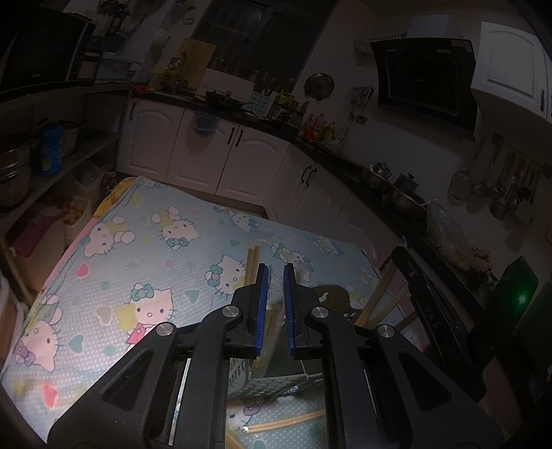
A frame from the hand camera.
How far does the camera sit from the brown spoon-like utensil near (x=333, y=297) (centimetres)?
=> 22.0 cm
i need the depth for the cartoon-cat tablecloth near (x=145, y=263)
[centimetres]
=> 31.0 cm
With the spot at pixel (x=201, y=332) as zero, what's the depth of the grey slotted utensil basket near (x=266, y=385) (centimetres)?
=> 9.7 cm
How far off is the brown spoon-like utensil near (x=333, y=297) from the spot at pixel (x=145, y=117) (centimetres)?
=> 153.9 cm
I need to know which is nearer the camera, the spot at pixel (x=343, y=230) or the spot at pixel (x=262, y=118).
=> The spot at pixel (x=343, y=230)
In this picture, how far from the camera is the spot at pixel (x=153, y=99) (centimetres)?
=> 108.9 cm
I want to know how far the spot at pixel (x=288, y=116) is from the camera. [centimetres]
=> 182.5 cm
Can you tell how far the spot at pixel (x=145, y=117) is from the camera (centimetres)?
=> 113.1 cm
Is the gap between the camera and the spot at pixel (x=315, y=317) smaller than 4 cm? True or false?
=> False
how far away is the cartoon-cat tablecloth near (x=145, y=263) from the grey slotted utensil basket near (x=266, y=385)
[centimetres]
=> 27.4 cm
